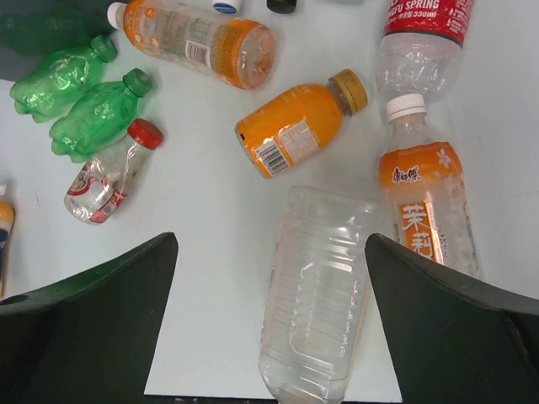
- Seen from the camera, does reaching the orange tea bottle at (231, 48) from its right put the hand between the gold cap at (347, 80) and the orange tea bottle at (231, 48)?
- Yes.
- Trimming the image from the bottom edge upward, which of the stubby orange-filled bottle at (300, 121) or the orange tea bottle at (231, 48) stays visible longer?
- The orange tea bottle.
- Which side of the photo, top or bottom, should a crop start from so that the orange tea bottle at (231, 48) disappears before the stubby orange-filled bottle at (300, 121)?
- Top.
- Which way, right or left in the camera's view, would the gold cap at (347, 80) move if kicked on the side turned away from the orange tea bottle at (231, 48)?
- Left.
